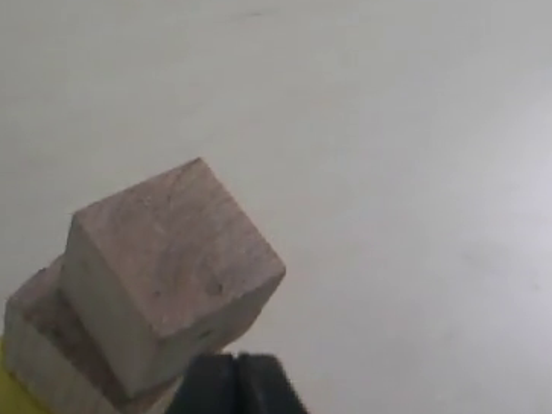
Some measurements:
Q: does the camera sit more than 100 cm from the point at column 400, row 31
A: no
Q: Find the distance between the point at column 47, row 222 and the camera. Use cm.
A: Seen from the camera, the point at column 47, row 222 lies at a depth of 43.1 cm.
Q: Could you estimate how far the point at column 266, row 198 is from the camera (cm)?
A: The distance from the camera to the point at column 266, row 198 is 49.0 cm.
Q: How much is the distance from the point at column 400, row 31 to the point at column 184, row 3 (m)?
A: The point at column 400, row 31 and the point at column 184, row 3 are 0.183 m apart.
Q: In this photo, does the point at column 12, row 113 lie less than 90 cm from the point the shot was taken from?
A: yes
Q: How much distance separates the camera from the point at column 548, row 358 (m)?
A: The point at column 548, row 358 has a depth from the camera of 0.487 m.
